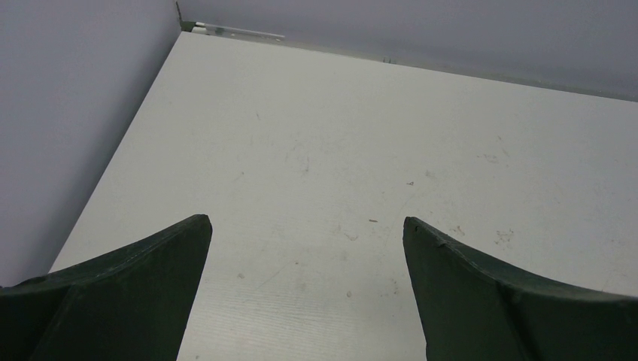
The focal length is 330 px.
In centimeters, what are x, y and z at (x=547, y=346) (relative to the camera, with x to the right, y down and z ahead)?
(4.1, 2.9, 5.7)

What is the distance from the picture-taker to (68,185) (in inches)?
16.95

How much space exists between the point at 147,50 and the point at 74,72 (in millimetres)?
188

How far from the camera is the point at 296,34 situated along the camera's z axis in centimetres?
67.9

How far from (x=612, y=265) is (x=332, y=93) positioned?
502 mm

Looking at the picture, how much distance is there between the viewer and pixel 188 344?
0.362 metres

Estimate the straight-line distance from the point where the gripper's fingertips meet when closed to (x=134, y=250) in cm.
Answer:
7.2

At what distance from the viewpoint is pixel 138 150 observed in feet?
1.612

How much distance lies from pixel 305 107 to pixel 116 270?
1.679 feet

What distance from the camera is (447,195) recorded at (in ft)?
1.633

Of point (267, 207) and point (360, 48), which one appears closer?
point (267, 207)

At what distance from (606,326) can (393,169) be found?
0.477m

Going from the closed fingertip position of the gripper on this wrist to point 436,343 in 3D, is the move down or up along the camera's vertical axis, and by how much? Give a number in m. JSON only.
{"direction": "down", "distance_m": 0.036}

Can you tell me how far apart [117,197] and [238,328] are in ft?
0.814

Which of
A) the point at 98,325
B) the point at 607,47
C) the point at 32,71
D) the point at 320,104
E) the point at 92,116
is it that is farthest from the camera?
the point at 607,47

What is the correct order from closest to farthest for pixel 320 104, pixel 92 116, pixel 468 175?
1. pixel 92 116
2. pixel 468 175
3. pixel 320 104

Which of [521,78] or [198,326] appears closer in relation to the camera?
[198,326]

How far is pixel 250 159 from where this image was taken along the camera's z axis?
50.2 centimetres

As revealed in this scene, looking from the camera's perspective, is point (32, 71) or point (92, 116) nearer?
point (32, 71)

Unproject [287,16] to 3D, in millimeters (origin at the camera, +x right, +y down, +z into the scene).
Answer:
(-60, -336, 649)

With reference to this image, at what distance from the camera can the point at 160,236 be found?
0.362 feet

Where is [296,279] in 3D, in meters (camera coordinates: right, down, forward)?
(-0.027, 0.120, 0.411)

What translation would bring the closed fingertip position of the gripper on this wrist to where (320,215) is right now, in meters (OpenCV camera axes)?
(0.009, 0.027, 0.312)

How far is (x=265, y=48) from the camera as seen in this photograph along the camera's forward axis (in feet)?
2.108

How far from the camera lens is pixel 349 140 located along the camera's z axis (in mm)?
539

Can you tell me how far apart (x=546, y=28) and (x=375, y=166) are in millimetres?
439

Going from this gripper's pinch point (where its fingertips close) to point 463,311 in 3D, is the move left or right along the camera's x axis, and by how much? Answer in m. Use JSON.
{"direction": "right", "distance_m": 0.045}
